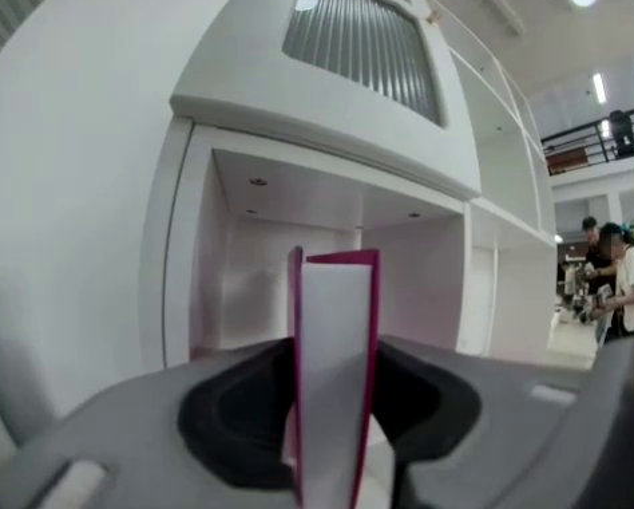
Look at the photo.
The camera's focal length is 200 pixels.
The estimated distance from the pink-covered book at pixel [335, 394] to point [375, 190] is 152mm.
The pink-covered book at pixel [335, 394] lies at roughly 86mm from the camera.
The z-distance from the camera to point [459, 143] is 174mm.
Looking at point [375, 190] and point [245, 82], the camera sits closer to point [245, 82].
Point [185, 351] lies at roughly 106mm from the camera.
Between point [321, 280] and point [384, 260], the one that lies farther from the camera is point [384, 260].
